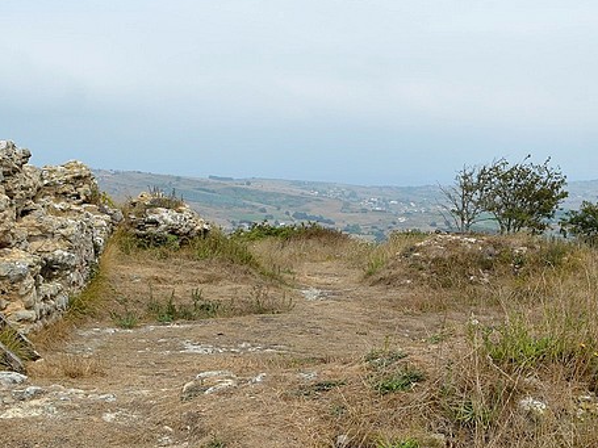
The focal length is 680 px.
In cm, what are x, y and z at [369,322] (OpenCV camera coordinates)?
(97, 135, 916)

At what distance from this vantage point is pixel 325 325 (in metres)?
8.70

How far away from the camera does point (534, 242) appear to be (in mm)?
13668

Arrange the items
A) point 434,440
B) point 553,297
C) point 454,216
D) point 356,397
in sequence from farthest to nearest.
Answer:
point 454,216 > point 553,297 > point 356,397 > point 434,440

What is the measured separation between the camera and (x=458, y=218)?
66.3ft

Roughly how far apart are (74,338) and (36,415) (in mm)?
3238

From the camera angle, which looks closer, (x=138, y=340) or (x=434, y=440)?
(x=434, y=440)

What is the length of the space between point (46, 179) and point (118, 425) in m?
9.82

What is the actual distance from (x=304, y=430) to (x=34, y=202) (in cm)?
778

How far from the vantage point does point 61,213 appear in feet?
39.0

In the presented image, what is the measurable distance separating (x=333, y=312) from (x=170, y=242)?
537 centimetres

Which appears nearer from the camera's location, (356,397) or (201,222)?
(356,397)

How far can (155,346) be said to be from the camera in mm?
7581

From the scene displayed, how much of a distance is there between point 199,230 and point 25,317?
7799 millimetres

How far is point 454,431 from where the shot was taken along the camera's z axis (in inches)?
153

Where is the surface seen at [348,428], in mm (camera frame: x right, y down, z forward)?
(303, 1243, 4053)

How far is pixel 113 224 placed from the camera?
46.5 ft

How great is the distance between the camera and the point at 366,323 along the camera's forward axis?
904 cm

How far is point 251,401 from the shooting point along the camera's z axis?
4.71 m

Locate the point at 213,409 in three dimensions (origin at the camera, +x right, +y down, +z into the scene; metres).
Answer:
(-0.57, 1.26, 4.64)

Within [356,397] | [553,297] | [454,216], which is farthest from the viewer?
[454,216]

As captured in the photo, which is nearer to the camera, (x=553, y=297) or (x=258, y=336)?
(x=553, y=297)

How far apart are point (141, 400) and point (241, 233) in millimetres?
14416
